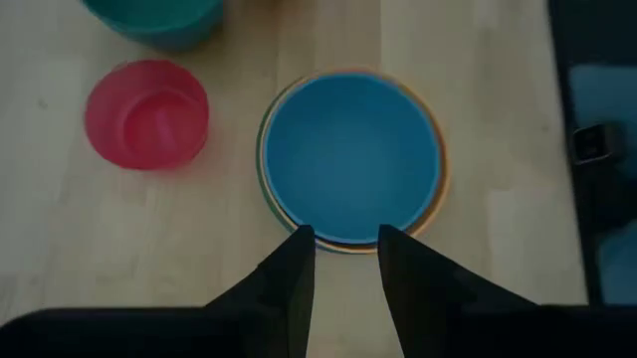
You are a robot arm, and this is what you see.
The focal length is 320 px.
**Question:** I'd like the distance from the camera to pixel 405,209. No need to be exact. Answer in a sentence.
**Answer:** It's roughly 28 cm from the lens.

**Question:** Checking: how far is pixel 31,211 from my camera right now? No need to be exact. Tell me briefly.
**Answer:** Around 33 cm.

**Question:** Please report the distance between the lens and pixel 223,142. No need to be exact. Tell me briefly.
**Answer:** About 36 cm.

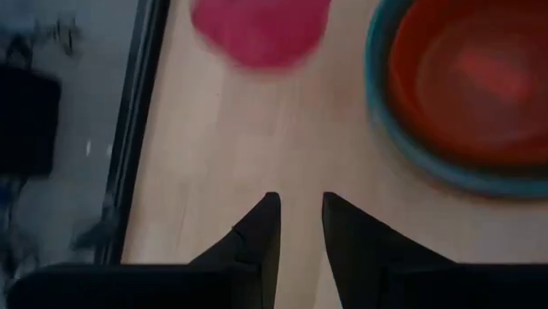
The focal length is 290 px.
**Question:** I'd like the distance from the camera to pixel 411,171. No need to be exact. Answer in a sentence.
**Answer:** It's roughly 29 cm from the lens.

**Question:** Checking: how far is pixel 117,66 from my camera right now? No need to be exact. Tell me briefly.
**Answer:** Around 160 cm.

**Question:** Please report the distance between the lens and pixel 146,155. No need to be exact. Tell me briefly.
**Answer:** About 43 cm.

